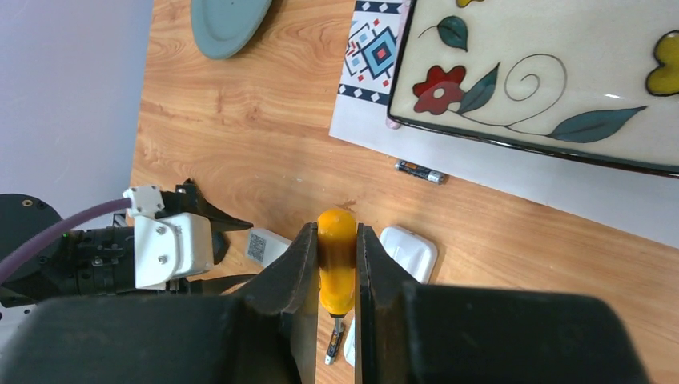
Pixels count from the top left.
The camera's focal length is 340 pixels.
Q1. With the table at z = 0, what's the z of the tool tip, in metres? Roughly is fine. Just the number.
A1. 0.15

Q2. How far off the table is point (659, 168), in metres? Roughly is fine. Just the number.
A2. 0.02

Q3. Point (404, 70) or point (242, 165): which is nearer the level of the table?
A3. point (242, 165)

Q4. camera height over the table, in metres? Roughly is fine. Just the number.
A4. 0.26

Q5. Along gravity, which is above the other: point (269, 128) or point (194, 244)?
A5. point (194, 244)

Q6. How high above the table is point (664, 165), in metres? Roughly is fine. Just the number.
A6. 0.02

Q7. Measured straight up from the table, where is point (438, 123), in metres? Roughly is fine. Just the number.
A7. 0.02

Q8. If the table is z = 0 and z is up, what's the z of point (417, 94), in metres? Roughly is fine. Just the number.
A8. 0.02

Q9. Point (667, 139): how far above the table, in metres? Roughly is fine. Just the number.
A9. 0.02

